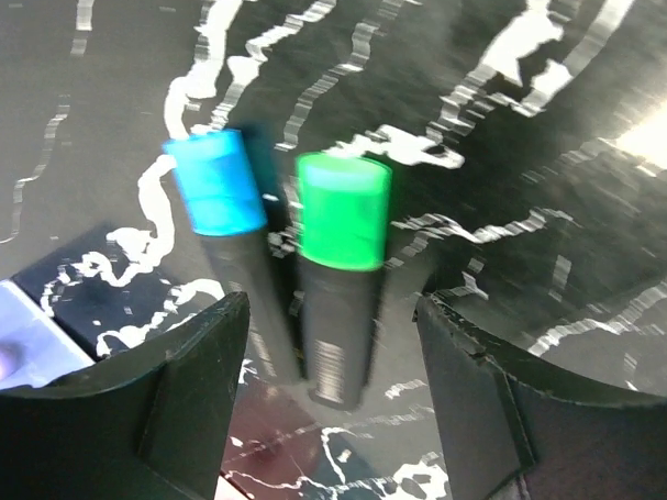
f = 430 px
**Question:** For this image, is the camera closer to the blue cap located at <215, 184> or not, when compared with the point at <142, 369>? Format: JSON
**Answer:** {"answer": false}

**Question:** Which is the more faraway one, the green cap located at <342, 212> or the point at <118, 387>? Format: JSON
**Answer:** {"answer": "green cap located at <342, 212>"}

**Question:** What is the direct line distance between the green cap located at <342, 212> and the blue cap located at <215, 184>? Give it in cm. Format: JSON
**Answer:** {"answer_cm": 4.4}

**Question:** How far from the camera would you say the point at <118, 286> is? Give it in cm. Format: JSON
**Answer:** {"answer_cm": 20.8}

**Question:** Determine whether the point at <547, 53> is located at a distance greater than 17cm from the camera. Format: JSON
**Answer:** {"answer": false}

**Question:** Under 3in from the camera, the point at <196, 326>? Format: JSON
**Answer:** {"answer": false}

